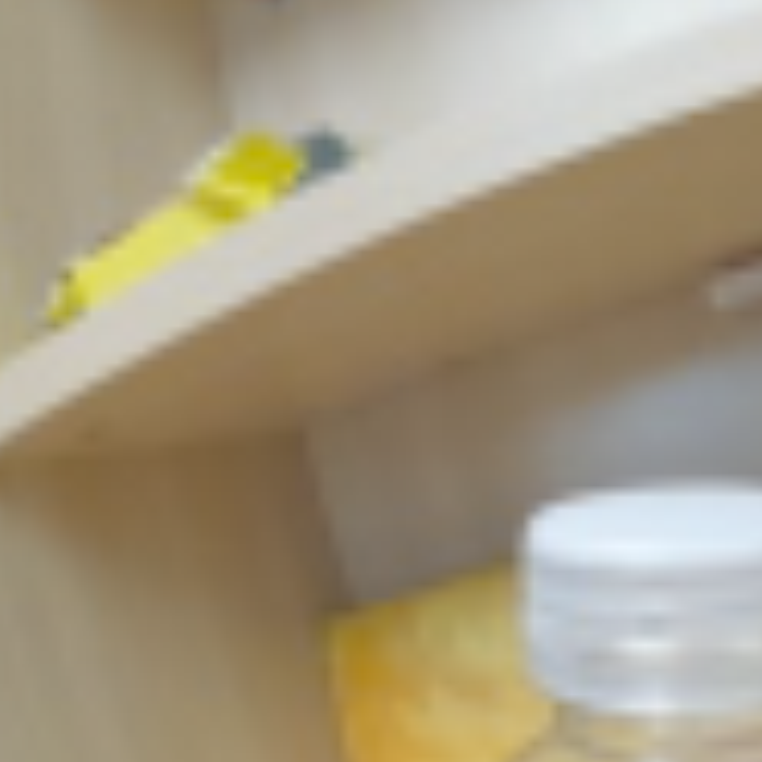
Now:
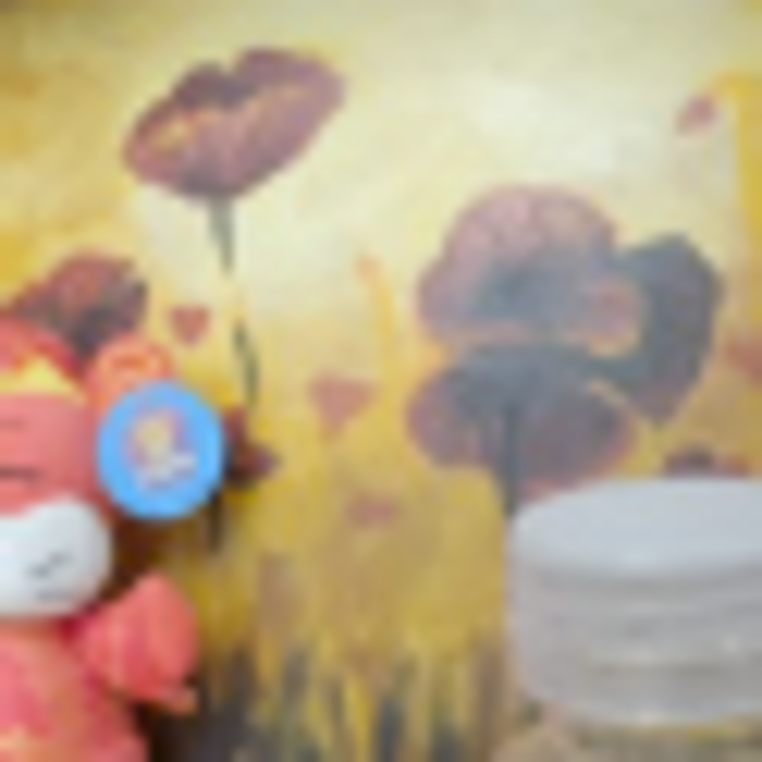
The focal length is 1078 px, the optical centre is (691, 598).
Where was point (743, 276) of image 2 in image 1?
out of view
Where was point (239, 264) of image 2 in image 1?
out of view
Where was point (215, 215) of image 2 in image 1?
out of view
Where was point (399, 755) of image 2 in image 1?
out of view
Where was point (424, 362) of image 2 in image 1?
out of view
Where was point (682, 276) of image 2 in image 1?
out of view
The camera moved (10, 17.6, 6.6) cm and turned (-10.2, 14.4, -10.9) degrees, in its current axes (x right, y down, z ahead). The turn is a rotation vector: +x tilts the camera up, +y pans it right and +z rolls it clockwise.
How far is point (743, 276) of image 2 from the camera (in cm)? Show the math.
In image 1: out of view, so can't triangulate
Depth ≈ 40.3 cm
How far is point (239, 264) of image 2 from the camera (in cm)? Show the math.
In image 1: out of view, so can't triangulate
Depth ≈ 40.7 cm
